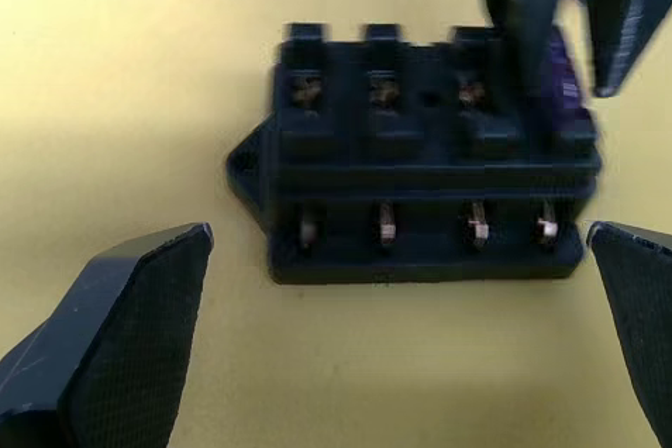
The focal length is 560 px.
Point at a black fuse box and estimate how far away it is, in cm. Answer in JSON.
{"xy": [400, 162], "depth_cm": 10.3}
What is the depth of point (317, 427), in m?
0.10
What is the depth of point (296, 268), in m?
0.11
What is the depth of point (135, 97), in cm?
14.8
